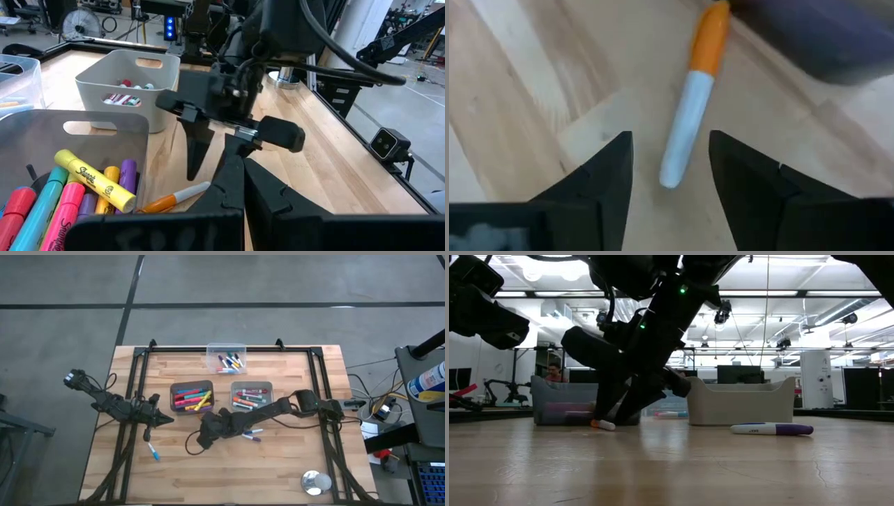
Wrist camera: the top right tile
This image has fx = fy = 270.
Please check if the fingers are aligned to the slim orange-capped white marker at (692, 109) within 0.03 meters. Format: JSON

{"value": true}

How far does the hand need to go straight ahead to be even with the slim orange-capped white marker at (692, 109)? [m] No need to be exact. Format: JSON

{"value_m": 0.01}

